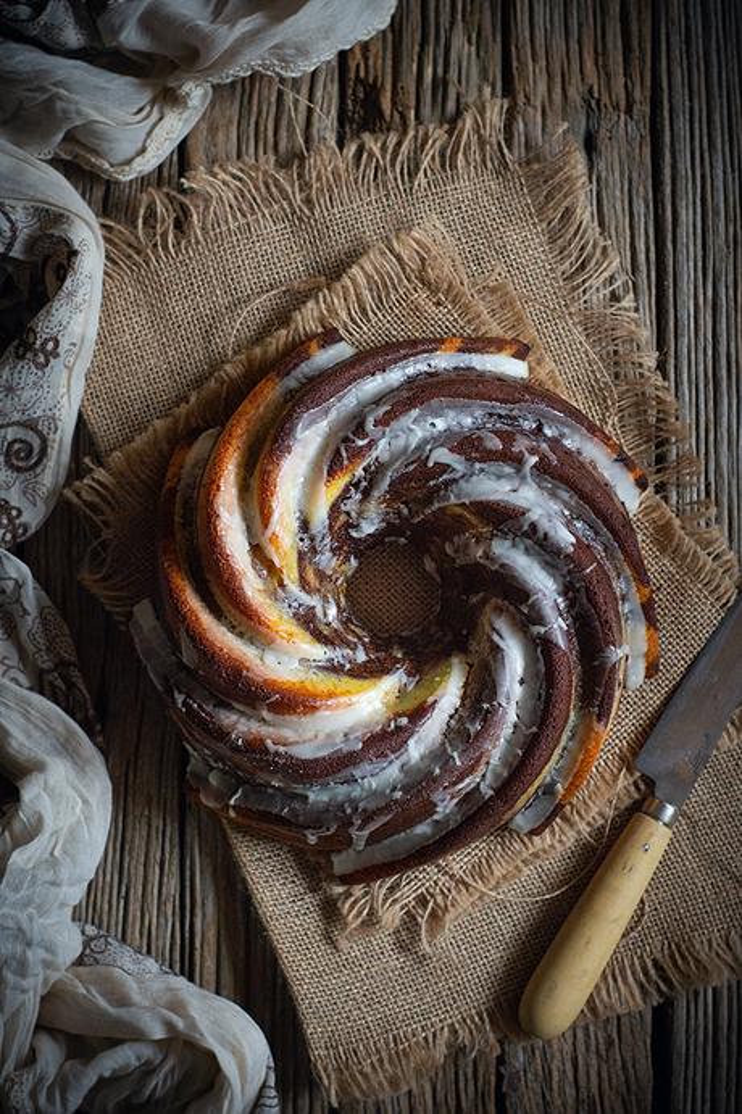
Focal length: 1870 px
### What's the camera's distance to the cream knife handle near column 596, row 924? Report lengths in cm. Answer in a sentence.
The cream knife handle near column 596, row 924 is at a depth of 84.1 centimetres.

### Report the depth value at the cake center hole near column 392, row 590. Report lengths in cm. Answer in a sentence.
Measured from the camera, the cake center hole near column 392, row 590 is 86.5 centimetres away.

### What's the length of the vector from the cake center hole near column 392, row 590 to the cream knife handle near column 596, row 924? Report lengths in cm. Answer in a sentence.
Between the cake center hole near column 392, row 590 and the cream knife handle near column 596, row 924, the distance is 17.7 centimetres.

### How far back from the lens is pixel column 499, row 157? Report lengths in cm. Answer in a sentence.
From where the picture was taken, pixel column 499, row 157 is about 88.5 centimetres away.

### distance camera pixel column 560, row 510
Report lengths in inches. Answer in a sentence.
Measured from the camera, pixel column 560, row 510 is 32.6 inches away.

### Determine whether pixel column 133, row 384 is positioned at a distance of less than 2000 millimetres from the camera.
yep

